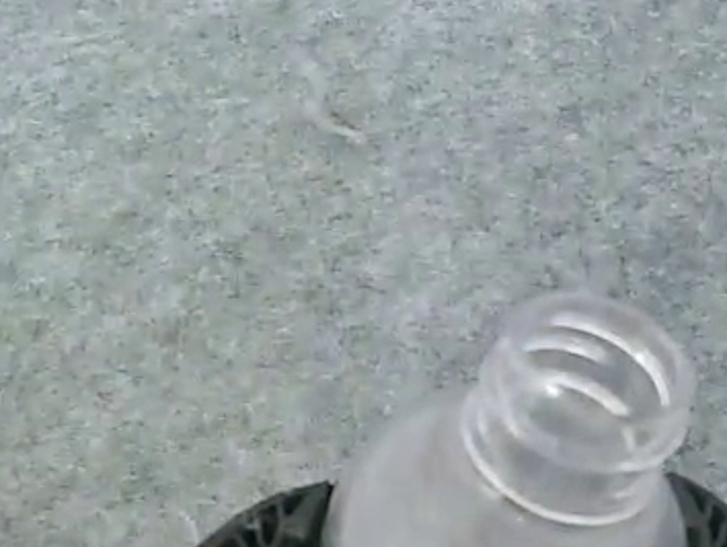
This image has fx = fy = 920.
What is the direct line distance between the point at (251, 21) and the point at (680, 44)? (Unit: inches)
Close to 6.2 inches.
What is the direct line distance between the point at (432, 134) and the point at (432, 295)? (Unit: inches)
Close to 2.5 inches.
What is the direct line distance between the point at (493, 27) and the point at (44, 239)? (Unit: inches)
Close to 6.7 inches.
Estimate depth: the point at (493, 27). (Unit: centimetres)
The point at (493, 27) sits about 33.6 centimetres away.
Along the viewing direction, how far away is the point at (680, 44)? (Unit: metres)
Somewhere near 0.316 metres.
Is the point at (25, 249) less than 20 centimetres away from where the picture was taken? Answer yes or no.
no
